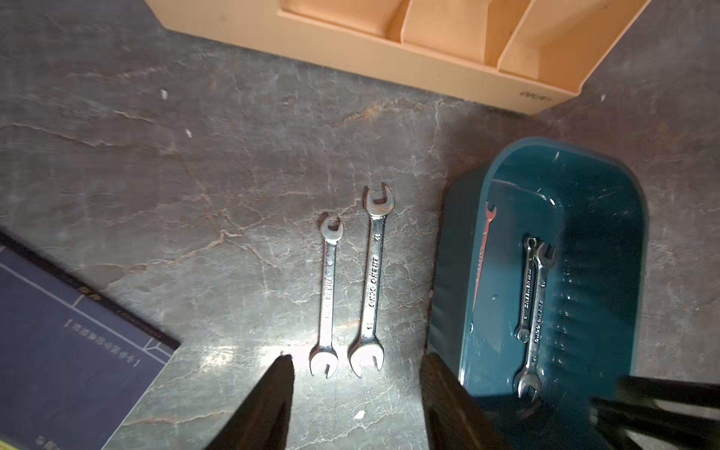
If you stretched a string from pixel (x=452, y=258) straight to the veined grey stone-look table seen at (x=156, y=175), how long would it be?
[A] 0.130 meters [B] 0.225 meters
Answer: [B]
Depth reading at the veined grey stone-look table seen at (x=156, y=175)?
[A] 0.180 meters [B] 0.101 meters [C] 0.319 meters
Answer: [A]
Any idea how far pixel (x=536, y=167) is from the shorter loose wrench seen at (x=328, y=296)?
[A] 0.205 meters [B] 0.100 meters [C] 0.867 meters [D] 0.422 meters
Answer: [A]
